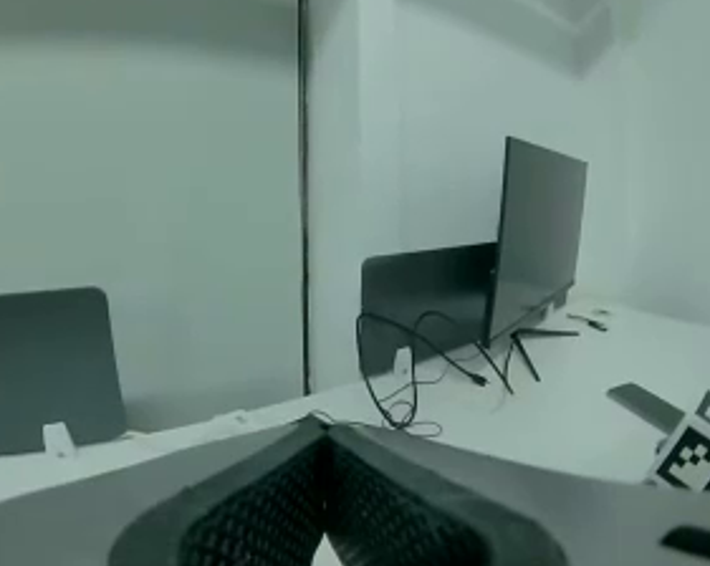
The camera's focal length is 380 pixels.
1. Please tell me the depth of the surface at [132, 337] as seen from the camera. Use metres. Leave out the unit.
0.742
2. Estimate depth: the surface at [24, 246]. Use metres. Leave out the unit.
0.588
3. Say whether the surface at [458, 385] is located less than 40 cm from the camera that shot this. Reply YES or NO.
NO.
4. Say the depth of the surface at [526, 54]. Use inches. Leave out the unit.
38.8
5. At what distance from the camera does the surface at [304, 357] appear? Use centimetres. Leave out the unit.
98.5
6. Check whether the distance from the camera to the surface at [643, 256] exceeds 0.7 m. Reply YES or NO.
YES.
